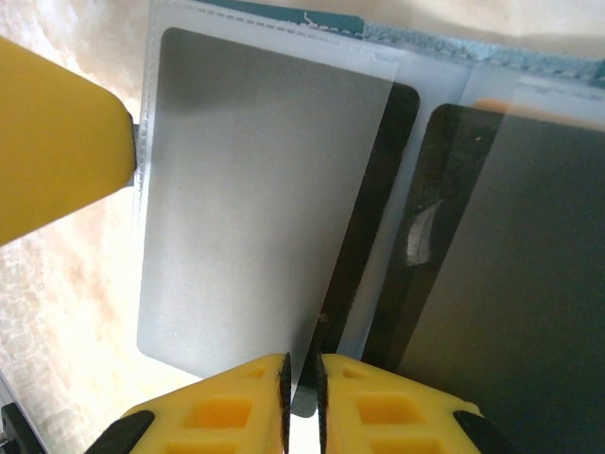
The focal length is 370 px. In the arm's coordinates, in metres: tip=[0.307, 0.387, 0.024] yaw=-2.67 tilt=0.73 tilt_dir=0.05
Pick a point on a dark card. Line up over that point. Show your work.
Dark card: at (501, 266)
Going straight down, the gripper lands at: (305, 371)
Offset right in the picture ≈ 0.041 m
Offset up in the picture ≈ 0.034 m
Picture right, in the arm's axes = (cos(yaw), sin(yaw)) = (cos(-2.67), sin(-2.67)) = (-0.891, -0.454)
Picture up, in the arm's axes = (-sin(yaw), cos(yaw)) = (0.454, -0.891)
Move = offset right * picture right + offset up * picture up = 0.041 * (-0.891, -0.454) + 0.034 * (0.454, -0.891) = (-0.021, -0.049) m
Target = tip + move = (0.307, 0.387) + (-0.021, -0.049) = (0.286, 0.338) m
Distance to move = sqrt((-0.021)^2 + (-0.049)^2) = 0.053 m
Lined up before the move (within 0.02 m)? 0.053 >= 0.02, so no
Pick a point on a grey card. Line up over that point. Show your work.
Grey card: at (256, 189)
Going straight down, the gripper lands at: (305, 371)
Offset right in the picture ≈ -0.009 m
Offset up in the picture ≈ 0.046 m
Picture right, in the arm's axes = (cos(yaw), sin(yaw)) = (cos(-2.67), sin(-2.67)) = (-0.891, -0.454)
Picture up, in the arm's axes = (-sin(yaw), cos(yaw)) = (0.454, -0.891)
Move = offset right * picture right + offset up * picture up = -0.009 * (-0.891, -0.454) + 0.046 * (0.454, -0.891) = (0.029, -0.037) m
Target = tip + move = (0.307, 0.387) + (0.029, -0.037) = (0.336, 0.350) m
Distance to move = sqrt(0.029^2 + (-0.037)^2) = 0.047 m
Lined up before the move (within 0.02 m)? 0.047 >= 0.02, so no
